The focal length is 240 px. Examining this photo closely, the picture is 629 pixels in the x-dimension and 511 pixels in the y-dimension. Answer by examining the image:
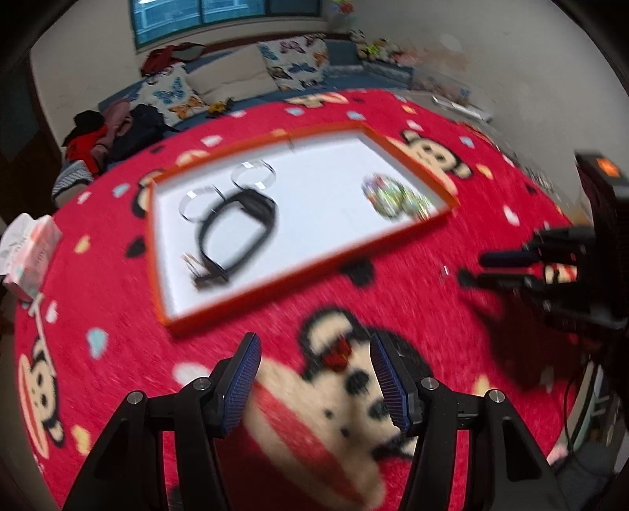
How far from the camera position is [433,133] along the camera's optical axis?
1.180 feet

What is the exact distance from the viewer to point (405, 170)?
0.272m

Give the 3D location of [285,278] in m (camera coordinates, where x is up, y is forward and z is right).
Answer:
(-0.004, 0.166, -0.020)

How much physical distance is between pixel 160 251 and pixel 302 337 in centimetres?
15.0

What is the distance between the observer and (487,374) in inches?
5.96

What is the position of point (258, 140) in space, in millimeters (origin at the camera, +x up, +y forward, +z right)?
(162, 259, -70)

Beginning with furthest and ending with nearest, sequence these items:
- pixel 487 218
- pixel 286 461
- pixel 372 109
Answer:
1. pixel 372 109
2. pixel 487 218
3. pixel 286 461

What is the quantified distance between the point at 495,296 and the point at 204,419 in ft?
0.818

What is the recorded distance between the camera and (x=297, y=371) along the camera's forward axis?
0.156 m

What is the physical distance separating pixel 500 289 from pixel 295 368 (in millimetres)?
170

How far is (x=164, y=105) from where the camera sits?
1.008 meters

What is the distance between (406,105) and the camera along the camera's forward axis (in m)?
0.437

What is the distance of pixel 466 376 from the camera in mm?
152

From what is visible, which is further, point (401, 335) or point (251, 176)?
point (251, 176)

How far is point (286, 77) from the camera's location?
1.326 meters

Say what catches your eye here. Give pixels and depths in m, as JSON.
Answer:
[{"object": "small red ornament", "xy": [338, 356], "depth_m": 0.158}]

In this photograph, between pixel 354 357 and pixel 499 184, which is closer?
pixel 354 357

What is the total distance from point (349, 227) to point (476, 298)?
140 mm
